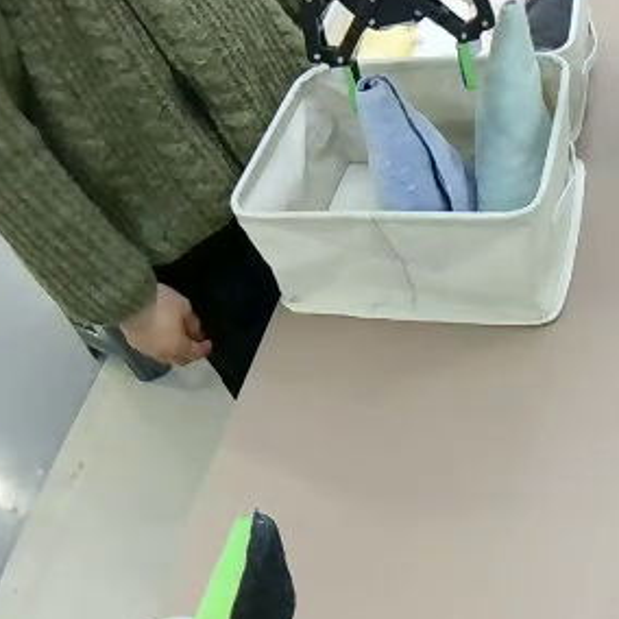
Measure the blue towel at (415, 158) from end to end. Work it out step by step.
Real size ≈ 10.2 cm
Opposite edges: (398, 89), (428, 210)
Size in pixels = √((428 - 398)² + (210 - 89)²) = 125 px
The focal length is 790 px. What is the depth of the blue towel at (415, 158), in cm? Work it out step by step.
Depth = focal length · real size / size in pixels = 790 · 10.2 / 125 = 64.5 cm
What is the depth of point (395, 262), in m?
0.676
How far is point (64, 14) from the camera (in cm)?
65.1
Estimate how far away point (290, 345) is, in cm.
74.9
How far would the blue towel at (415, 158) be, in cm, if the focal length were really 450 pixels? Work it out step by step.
Depth = focal length · real size / size in pixels = 450 · 10.2 / 125 = 36.7 cm
